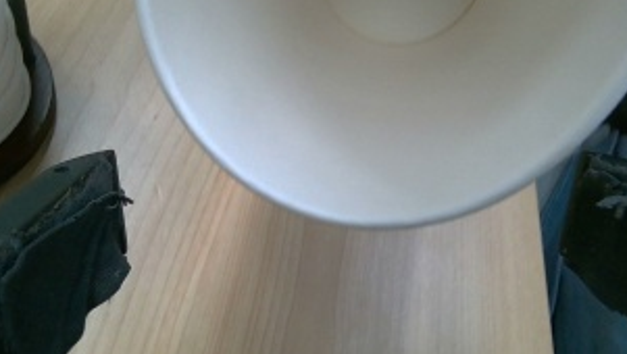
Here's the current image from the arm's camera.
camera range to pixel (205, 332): 7.2 in.
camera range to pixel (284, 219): 8.5 in.
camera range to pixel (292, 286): 8.0 in.
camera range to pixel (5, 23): 6.2 in.
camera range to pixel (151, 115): 8.5 in.
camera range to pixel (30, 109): 7.3 in.
